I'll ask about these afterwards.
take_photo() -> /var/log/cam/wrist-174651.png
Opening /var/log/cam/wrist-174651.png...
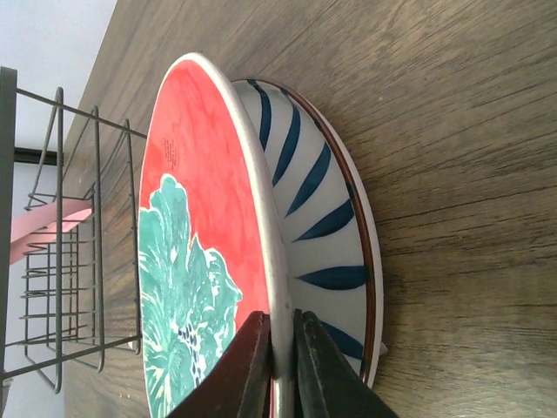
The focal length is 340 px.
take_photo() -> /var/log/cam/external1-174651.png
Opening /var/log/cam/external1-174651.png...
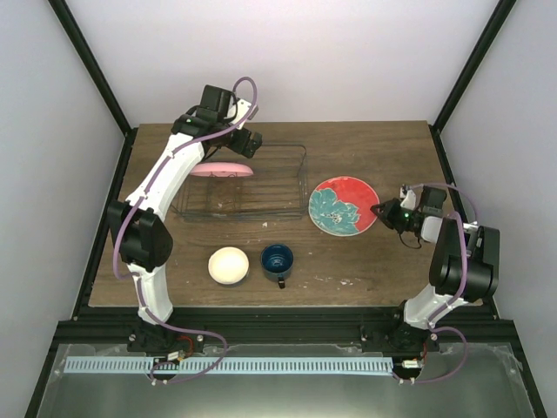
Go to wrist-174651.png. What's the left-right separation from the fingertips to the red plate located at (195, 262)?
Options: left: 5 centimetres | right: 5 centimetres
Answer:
left: 5 centimetres
